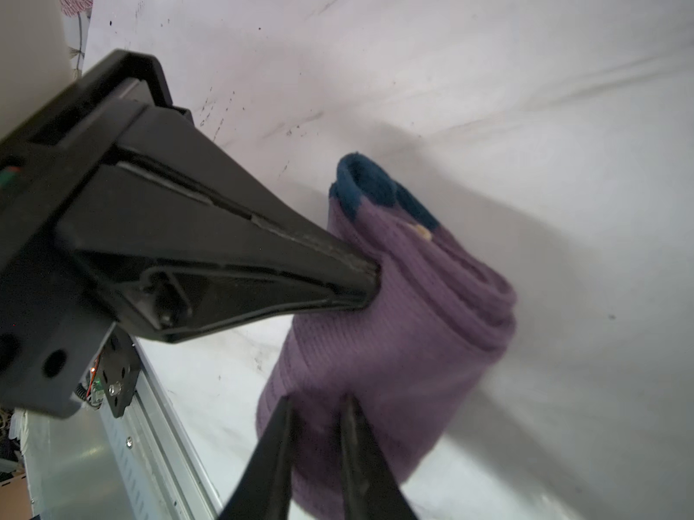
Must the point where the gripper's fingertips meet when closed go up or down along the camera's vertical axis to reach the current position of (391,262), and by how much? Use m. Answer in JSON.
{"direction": "up", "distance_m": 0.046}

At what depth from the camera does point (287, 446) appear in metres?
0.074

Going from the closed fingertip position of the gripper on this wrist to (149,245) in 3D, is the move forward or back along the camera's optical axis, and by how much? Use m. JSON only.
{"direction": "back", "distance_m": 0.034}

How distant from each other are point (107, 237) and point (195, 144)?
34 millimetres

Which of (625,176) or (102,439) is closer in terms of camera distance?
(625,176)

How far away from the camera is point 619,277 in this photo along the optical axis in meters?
0.091

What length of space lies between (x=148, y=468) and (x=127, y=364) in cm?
8.7

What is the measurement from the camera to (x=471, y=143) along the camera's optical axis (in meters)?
0.109

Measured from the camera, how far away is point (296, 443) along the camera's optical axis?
0.296 feet

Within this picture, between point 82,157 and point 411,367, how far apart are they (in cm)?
10.1

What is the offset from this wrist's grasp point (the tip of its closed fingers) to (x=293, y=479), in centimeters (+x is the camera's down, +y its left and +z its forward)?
(1.6, 0.5, -0.6)

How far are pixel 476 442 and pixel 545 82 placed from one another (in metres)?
0.116

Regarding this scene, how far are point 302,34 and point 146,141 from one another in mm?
119

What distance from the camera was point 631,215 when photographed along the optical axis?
3.49 inches

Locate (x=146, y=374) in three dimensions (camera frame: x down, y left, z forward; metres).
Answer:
(0.100, 0.189, 0.258)

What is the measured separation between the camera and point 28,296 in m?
0.054

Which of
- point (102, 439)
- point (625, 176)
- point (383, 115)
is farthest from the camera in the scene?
point (102, 439)

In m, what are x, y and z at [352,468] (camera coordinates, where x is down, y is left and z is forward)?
(0.044, -0.001, 0.068)

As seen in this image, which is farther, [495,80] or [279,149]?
[279,149]

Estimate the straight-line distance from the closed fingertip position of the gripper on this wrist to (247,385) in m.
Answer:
0.102

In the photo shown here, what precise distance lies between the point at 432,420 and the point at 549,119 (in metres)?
0.096

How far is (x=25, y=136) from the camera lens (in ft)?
0.215

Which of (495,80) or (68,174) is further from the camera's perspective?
(495,80)

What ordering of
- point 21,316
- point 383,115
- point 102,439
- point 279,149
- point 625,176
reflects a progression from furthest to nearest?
point 102,439, point 279,149, point 383,115, point 625,176, point 21,316

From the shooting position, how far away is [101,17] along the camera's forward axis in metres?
0.322

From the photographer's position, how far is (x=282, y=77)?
0.518 ft

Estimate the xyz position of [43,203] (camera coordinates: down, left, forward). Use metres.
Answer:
(-0.011, 0.067, 0.056)
